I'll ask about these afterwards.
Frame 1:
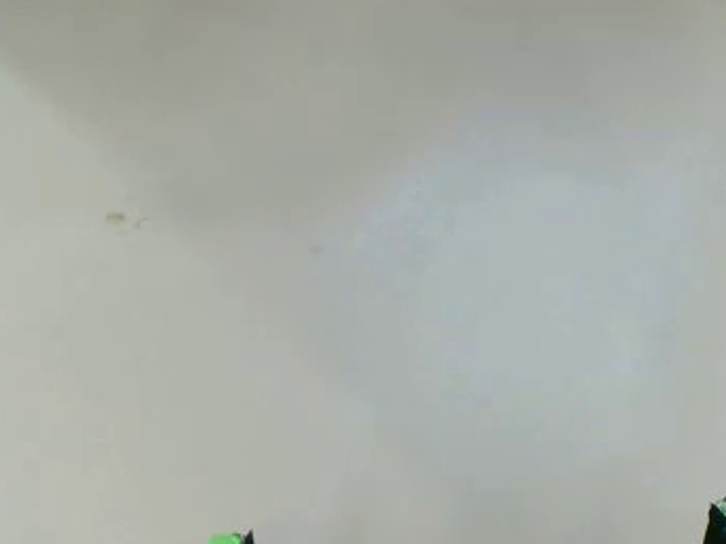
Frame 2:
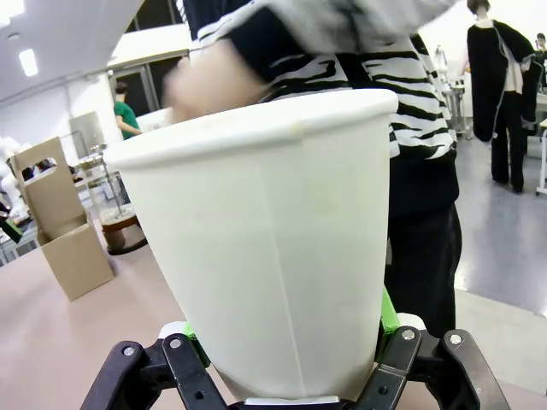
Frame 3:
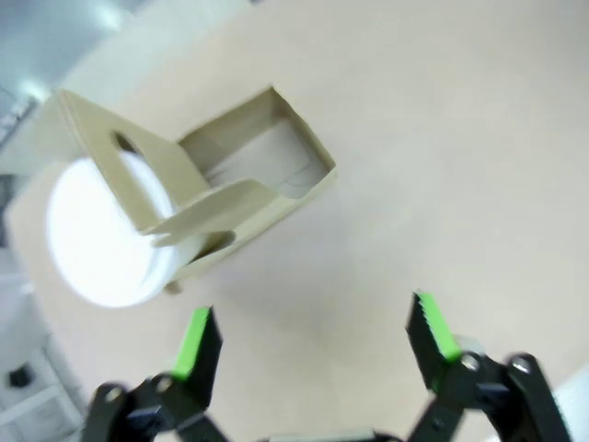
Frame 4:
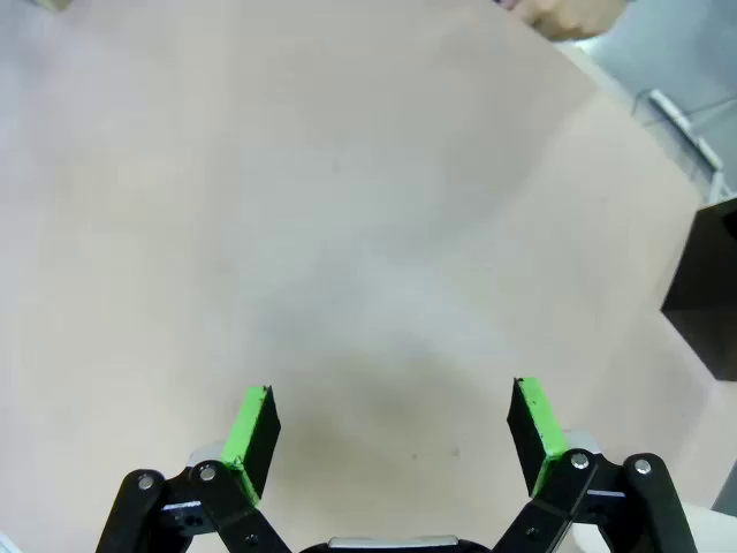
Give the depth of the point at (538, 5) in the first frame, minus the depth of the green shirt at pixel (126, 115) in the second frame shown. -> -342.1 cm
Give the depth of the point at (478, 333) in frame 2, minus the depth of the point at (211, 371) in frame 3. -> 89.9 cm
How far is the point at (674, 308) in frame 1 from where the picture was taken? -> 28.1 cm
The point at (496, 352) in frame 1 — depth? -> 29.0 cm
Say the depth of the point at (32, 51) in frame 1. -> 36.1 cm
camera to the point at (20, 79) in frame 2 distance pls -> 347.3 cm
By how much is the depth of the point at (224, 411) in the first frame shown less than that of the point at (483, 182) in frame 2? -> 211.0 cm
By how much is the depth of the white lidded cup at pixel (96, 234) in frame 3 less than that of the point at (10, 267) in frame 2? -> 39.2 cm
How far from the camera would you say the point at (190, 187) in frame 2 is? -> 6.8 cm
